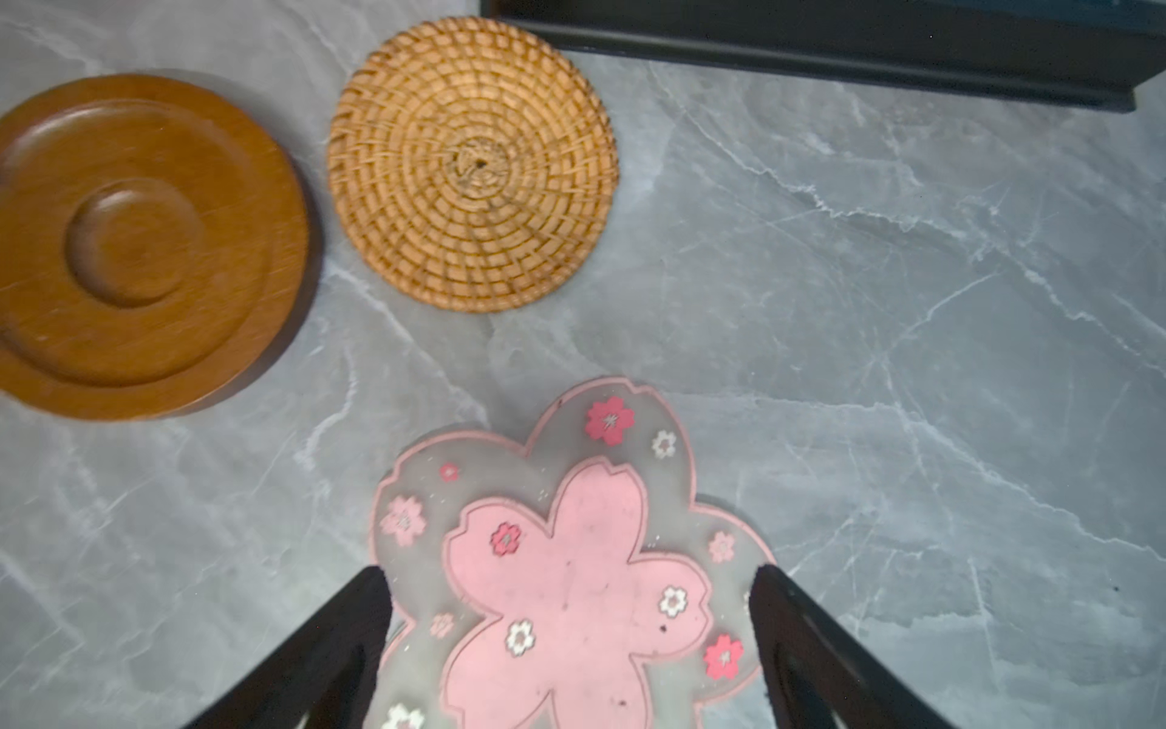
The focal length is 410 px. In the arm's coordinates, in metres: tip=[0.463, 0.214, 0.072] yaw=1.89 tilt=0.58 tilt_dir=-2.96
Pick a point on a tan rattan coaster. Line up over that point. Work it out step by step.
Tan rattan coaster: at (475, 165)
Going straight down, the gripper lands at: (550, 517)
Gap right in the picture ~ -0.029 m
Gap up in the picture ~ 0.123 m
Picture right, in the arm's axes = (cos(yaw), sin(yaw)) = (cos(1.89), sin(1.89)) = (-0.314, 0.949)
Picture up, in the arm's axes = (-sin(yaw), cos(yaw)) = (-0.949, -0.314)
Move = gap right * picture right + gap up * picture up = -0.029 * (-0.314, 0.949) + 0.123 * (-0.949, -0.314) = (-0.108, -0.066) m
Target = tip + move = (0.463, 0.214) + (-0.108, -0.066) = (0.355, 0.148) m
Length of the move = sqrt((-0.108)**2 + (-0.066)**2) = 0.127 m
Lined up already (within 0.02 m)? 0.127 >= 0.02, so no
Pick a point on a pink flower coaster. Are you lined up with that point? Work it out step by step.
Pink flower coaster: at (568, 575)
Going straight down, the gripper lands at: (550, 517)
Gap right in the picture ~ 0.006 m
Gap up in the picture ~ -0.019 m
Picture right, in the arm's axes = (cos(yaw), sin(yaw)) = (cos(1.89), sin(1.89)) = (-0.314, 0.949)
Picture up, in the arm's axes = (-sin(yaw), cos(yaw)) = (-0.949, -0.314)
Move = gap right * picture right + gap up * picture up = 0.006 * (-0.314, 0.949) + (-0.019) * (-0.949, -0.314) = (0.016, 0.012) m
Target = tip + move = (0.463, 0.214) + (0.016, 0.012) = (0.479, 0.226) m
Length of the move = sqrt(0.016**2 + 0.012**2) = 0.02000 m
Lined up (within 0.02 m)? 0.02000 >= 0.02, so no
